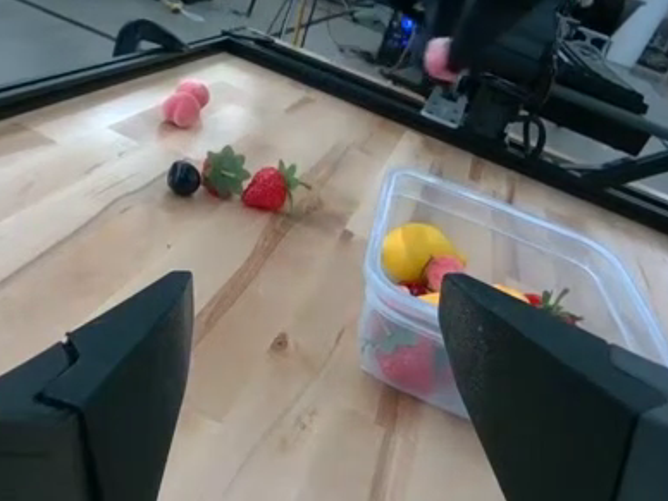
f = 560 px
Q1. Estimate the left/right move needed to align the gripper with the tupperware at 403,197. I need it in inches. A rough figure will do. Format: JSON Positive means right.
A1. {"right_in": 4}

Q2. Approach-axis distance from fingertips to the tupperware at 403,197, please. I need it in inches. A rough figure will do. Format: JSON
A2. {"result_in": 12}

